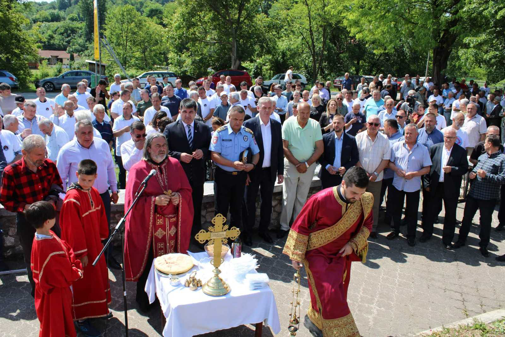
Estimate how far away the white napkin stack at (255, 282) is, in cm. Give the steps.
Edge pixels: (244, 281), (269, 281)
Real size ≈ 23.1 cm
Size in pixels = 269 - 244 = 25 px
Focal length ≈ 410 px
Depth = focal length × real size / size in pixels = 410 × 23.1 / 25 = 378.8 cm
